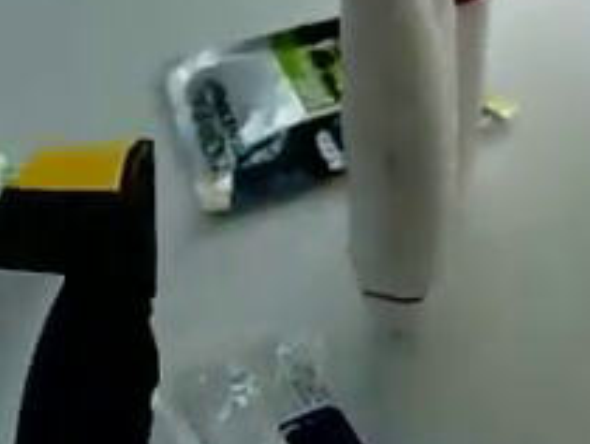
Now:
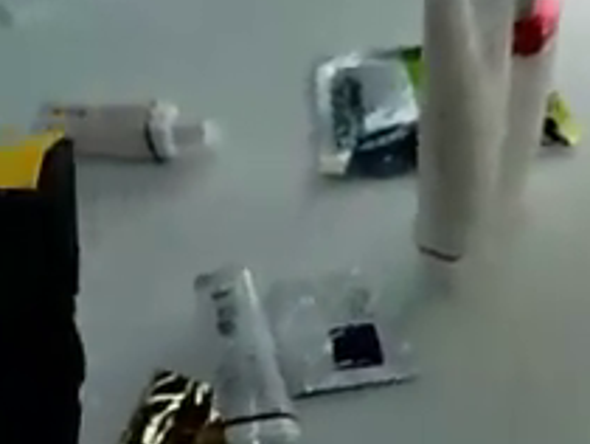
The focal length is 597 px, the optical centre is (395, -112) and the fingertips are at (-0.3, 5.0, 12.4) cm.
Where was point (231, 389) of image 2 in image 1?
out of view
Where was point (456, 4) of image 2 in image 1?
out of view
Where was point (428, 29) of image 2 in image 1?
out of view
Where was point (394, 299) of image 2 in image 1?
[347, 367]
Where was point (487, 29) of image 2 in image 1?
out of view
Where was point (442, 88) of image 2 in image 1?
[383, 48]
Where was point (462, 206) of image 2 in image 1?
[423, 223]
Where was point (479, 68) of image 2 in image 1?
[427, 9]
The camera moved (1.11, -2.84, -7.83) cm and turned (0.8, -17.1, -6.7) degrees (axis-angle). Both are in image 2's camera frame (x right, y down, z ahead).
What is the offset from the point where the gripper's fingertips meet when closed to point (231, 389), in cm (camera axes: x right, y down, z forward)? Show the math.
Same point in image 1: out of view, so can't triangulate
Depth by eye ≈ 16.4 cm
Right of the camera ≈ -6.4 cm
Down from the camera ≈ 19.5 cm
From the fingertips = (right, down, depth) − fingertips = (-6.4, 19.5, 16.4) − (-0.3, 5.0, 12.4) = (-6.1, 14.5, 4.0) cm
Is that point where the fingertips would close? no
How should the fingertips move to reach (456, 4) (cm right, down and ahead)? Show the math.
Same point in image 1: out of view, so can't triangulate
Depth by eye ≈ 17.6 cm
Right of the camera = (x − centre x) × depth ÷ focal length = (456 − 395) × 17.6 ÷ 597 = 1.8 cm
Down from the camera = (y − centre y) × depth ÷ focal length = (4 − (-112)) × 17.6 ÷ 597 = 3.4 cm
From the fingertips = (right, down, depth) − fingertips = (1.8, 3.4, 17.6) − (-0.3, 5.0, 12.4) = (2.1, -1.6, 5.2) cm
Is that point where the fingertips would close? no
